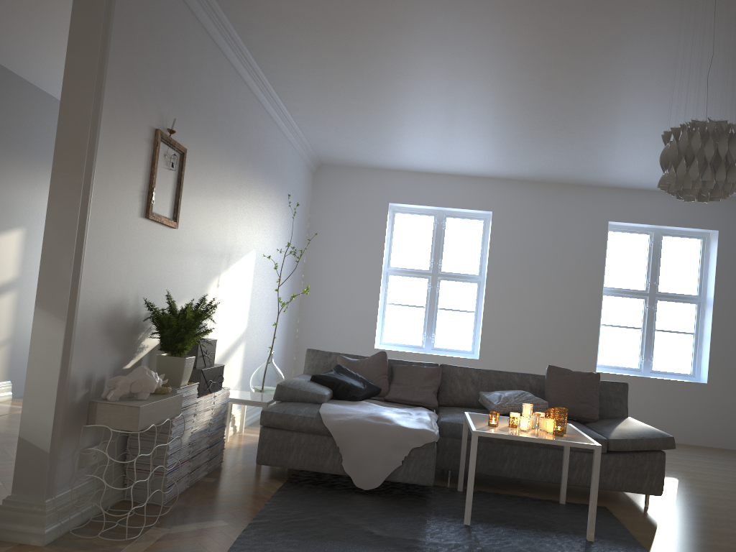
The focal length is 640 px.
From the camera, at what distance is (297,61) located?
14.7ft

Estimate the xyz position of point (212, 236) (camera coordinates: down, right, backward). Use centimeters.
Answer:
(-34, -105, -431)

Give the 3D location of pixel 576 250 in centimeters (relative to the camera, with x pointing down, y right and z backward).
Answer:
(-41, 238, -726)

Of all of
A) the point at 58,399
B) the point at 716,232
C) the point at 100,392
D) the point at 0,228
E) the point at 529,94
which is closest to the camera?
the point at 58,399

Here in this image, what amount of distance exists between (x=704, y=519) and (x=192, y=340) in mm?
3329

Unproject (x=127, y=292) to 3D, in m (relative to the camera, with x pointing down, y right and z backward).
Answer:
(0.03, -1.20, -3.17)

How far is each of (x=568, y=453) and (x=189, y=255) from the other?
2675mm

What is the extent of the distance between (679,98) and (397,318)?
405 centimetres

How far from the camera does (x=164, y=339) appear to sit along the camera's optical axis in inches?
131

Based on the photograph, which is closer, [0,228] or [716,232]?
[0,228]

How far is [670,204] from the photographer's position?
720cm

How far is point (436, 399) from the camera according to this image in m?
4.83

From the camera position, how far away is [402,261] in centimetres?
769

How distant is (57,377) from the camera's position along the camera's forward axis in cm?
265

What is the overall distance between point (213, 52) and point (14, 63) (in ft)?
7.18

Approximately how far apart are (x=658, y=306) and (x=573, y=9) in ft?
16.1

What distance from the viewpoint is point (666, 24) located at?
11.3 ft

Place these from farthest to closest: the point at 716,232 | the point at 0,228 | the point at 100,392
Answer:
the point at 716,232
the point at 0,228
the point at 100,392

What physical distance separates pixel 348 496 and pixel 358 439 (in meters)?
0.33

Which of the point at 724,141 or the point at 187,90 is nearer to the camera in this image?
the point at 724,141

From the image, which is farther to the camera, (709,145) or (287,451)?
(287,451)

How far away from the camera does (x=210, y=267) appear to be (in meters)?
4.33

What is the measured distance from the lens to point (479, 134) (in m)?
5.77
